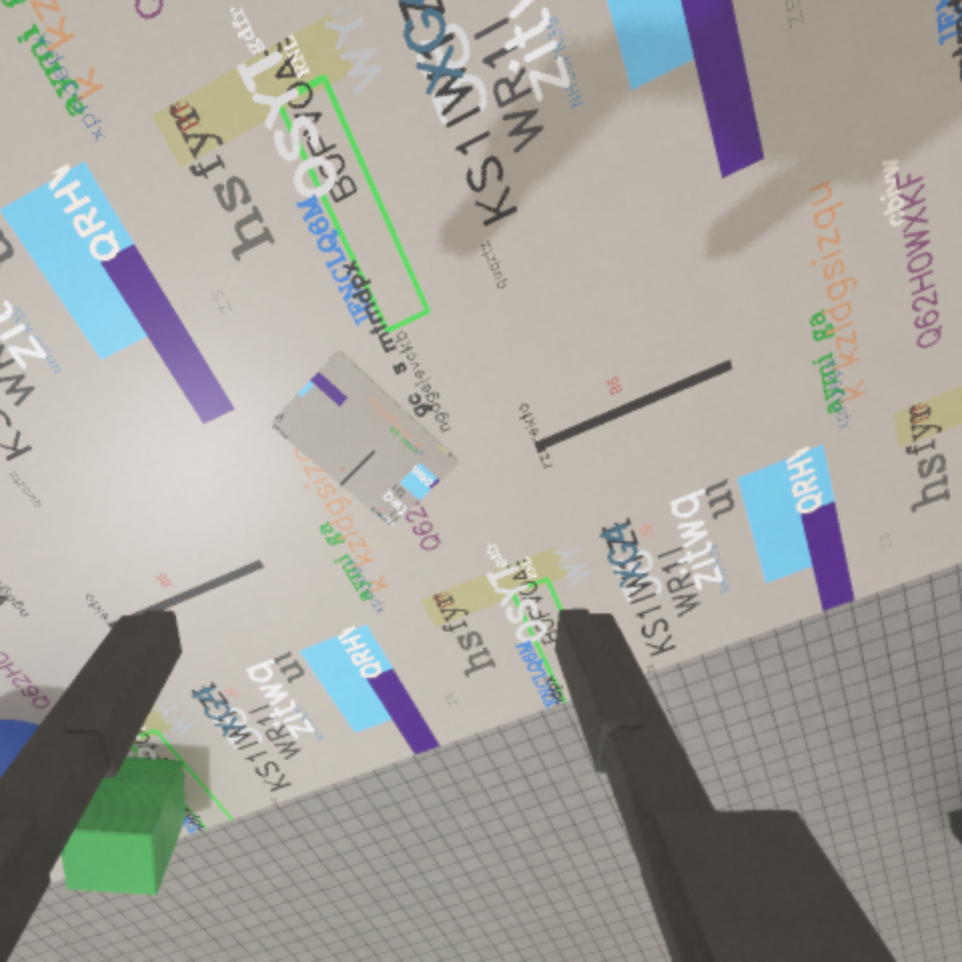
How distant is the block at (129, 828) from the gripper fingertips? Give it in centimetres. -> Distance from the claw tips to the block at (129, 828) is estimated at 31.4 centimetres.
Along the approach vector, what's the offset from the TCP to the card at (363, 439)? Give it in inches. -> To be level with the card at (363, 439), the gripper must still advance 7.0 inches.
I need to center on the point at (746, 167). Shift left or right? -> Relative to the end effector, the point at (746, 167) falls on the right.
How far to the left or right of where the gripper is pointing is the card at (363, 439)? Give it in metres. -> The off-center distance of the card at (363, 439) from the gripper centerline is 0.014 metres to the left.
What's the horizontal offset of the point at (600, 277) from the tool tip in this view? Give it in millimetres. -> The lateral move that lines the hand up with the point at (600, 277) is 101 millimetres to the right.
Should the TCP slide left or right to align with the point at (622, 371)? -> The side of the gripper that the point at (622, 371) is on is the right.
